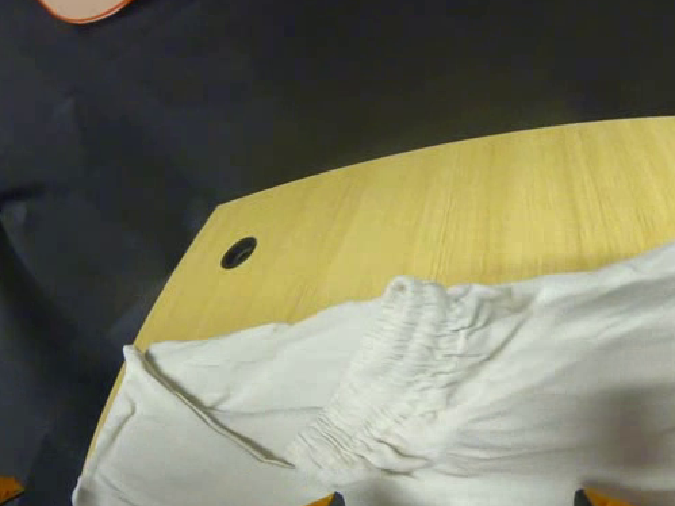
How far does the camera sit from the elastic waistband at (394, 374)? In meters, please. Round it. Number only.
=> 0.23
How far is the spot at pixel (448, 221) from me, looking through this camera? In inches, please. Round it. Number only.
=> 17
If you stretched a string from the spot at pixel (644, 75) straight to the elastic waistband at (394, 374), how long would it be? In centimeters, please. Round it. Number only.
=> 43
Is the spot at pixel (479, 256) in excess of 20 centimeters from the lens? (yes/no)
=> yes
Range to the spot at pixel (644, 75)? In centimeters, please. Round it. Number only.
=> 34
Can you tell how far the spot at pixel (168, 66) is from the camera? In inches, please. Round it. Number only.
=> 19
